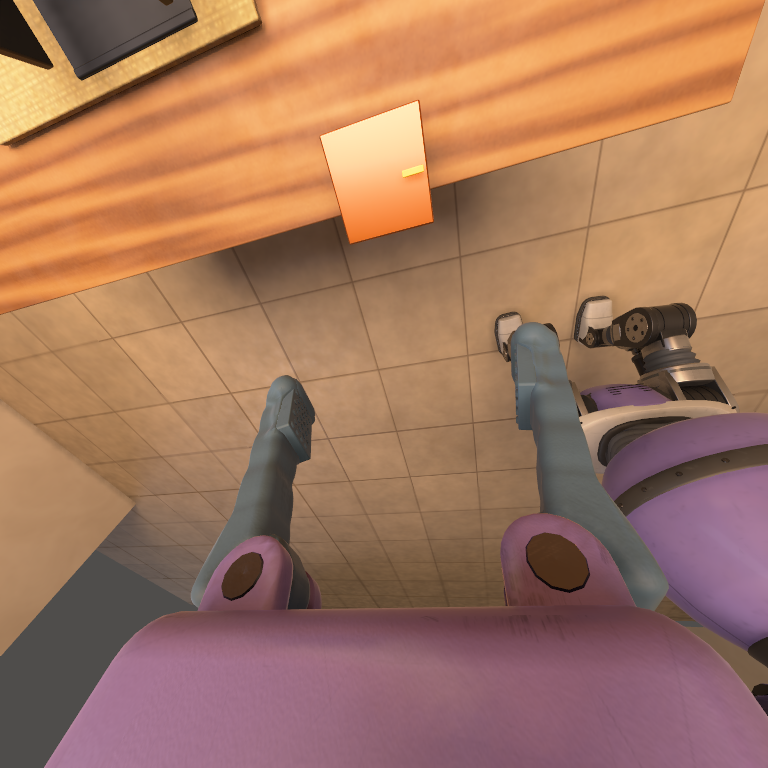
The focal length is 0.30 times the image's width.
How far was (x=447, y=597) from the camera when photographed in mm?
3131

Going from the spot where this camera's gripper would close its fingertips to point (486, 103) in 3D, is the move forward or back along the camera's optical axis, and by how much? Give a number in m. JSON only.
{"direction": "forward", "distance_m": 0.157}

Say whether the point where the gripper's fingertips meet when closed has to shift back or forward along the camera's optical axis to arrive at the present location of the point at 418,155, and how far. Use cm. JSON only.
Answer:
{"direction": "forward", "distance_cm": 13.3}

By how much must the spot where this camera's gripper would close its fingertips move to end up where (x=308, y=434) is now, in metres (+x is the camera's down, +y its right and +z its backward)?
(0.028, -0.044, 0.010)

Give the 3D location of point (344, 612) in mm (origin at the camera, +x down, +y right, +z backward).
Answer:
(35, -6, -42)

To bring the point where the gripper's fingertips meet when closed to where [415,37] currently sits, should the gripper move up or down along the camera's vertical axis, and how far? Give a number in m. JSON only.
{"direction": "up", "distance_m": 0.341}

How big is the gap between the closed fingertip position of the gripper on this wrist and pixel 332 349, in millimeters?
1267

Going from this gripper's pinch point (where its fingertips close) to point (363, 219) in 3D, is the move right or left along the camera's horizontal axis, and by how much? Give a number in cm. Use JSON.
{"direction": "left", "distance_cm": 3.2}

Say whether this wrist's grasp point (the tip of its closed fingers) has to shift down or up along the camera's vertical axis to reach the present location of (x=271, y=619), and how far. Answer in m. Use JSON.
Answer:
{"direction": "down", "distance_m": 0.042}

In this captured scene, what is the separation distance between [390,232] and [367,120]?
0.096 meters

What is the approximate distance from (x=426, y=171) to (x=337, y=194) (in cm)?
9.6

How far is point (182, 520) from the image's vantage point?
8.546ft

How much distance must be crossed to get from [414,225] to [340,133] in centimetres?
10.9

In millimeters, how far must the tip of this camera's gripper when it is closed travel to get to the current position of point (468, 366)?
1284

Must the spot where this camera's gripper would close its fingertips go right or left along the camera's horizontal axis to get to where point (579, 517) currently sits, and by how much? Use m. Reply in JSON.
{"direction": "right", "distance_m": 0.030}

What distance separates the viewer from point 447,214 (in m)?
0.991

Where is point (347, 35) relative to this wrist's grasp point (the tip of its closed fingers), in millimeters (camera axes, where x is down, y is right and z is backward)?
(-348, -46, -138)

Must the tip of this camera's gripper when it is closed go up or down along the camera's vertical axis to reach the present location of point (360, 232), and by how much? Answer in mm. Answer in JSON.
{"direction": "up", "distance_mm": 170}

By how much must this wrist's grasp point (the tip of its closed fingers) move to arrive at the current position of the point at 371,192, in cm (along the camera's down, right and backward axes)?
(-20.0, -2.2, -15.4)

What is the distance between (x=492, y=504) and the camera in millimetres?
2002
